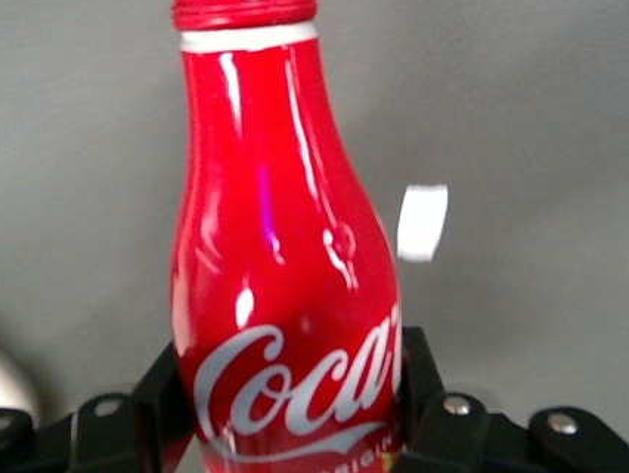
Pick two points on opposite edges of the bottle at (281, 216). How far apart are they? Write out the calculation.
Real size: about 4.0 cm
Endpoints: (179, 222), (373, 211)
Size in pixels = sqrt((373 - 179)^2 + (222 - 211)^2) = 194 px
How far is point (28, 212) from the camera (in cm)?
22.9
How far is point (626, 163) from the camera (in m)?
0.231
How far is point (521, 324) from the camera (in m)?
0.248
